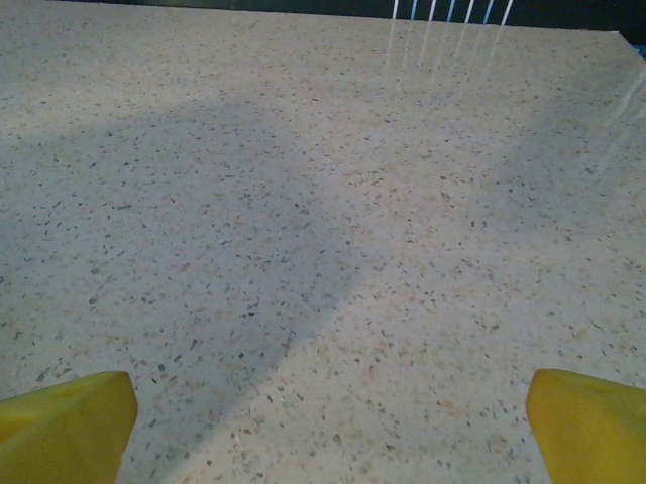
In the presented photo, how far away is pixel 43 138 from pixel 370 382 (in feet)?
0.85

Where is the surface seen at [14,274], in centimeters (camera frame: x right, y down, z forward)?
(-15.1, 1.4, 19.0)

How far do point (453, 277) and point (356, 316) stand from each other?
0.179 feet

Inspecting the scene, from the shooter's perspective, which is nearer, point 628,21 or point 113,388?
point 113,388

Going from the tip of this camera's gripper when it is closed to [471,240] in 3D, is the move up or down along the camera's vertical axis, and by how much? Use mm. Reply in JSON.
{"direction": "up", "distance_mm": 38}

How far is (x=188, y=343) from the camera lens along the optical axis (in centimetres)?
17.1

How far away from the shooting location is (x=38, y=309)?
0.18 m

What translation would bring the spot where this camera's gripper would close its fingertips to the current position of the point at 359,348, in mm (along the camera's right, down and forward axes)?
(14, 10, 79)

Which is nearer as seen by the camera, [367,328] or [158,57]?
[367,328]

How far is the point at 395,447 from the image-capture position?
0.15 metres

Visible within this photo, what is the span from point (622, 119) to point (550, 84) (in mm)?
61

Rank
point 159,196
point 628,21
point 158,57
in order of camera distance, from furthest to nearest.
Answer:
1. point 628,21
2. point 158,57
3. point 159,196

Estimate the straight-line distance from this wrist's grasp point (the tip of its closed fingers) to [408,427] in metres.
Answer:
0.07

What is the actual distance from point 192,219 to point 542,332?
18.4 centimetres

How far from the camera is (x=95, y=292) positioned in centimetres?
18.5

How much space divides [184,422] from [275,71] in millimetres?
274

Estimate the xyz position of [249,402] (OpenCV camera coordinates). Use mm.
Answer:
(-30, 62, 156)

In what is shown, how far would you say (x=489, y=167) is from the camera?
253 millimetres

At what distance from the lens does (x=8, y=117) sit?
0.27 meters

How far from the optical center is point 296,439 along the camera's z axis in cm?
14.8

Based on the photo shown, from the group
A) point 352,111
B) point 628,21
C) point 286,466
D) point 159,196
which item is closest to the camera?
point 286,466

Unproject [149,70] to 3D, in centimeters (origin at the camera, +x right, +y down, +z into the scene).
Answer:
(-14.2, -14.3, 31.8)

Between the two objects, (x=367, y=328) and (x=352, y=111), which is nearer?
(x=367, y=328)

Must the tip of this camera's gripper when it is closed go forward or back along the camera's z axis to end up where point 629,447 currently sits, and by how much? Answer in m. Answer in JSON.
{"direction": "back", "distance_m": 0.029}

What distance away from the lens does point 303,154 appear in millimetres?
255

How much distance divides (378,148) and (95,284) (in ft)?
0.60

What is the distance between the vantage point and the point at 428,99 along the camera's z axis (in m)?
0.30
